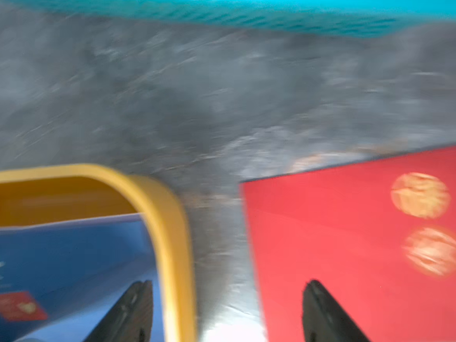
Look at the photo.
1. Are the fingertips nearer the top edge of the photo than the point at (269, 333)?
yes
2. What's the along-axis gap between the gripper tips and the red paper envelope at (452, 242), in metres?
approx. 0.059 m
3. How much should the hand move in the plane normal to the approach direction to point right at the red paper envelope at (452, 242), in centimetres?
right 13.9 cm; down 3.5 cm
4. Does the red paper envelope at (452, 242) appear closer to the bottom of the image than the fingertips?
no
